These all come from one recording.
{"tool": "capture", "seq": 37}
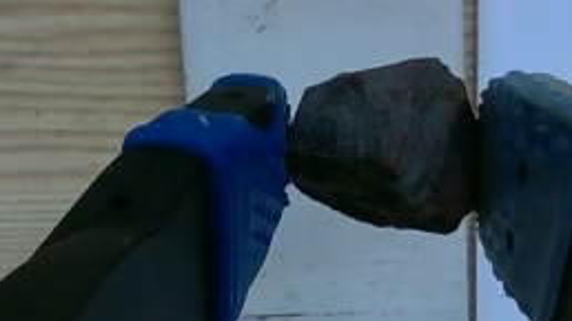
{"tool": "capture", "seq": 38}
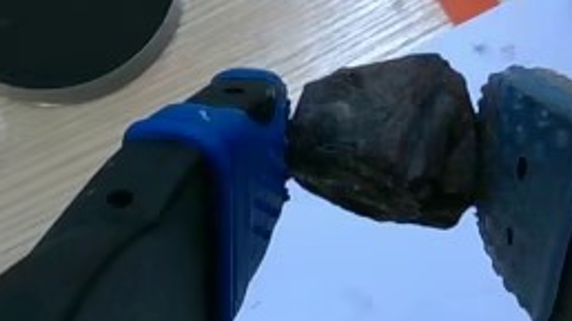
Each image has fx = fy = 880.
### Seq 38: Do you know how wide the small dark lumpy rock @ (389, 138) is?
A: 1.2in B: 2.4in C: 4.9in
A

